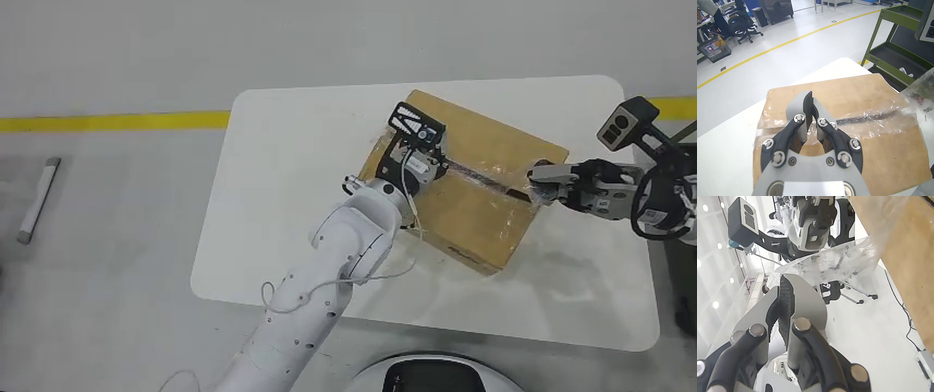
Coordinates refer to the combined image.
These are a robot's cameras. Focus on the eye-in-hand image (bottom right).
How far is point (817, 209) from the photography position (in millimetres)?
195

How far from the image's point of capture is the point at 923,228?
14.9 cm

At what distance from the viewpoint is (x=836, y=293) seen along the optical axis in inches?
85.17

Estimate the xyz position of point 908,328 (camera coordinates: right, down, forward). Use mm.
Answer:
(792, 301, 1566)

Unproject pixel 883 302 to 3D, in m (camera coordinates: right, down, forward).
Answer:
(0.727, 0.089, 1.926)

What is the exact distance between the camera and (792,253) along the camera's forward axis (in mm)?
266

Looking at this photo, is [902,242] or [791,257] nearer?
[902,242]

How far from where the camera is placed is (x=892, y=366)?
1.844 meters

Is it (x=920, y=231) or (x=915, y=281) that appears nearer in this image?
(x=920, y=231)

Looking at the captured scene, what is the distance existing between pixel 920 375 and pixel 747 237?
66.72 inches

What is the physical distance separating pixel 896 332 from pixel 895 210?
5.829 feet

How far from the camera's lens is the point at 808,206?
19.3 centimetres

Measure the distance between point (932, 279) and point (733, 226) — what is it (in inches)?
8.99

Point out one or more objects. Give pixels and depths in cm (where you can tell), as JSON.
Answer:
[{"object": "box", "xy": [927, 215], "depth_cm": 14.1}, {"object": "tape strip", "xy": [832, 260]}]

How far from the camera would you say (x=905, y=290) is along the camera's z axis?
0.203m

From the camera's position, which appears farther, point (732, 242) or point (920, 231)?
point (732, 242)

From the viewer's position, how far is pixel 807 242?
22.7 cm

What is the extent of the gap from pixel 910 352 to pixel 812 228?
66.06 inches
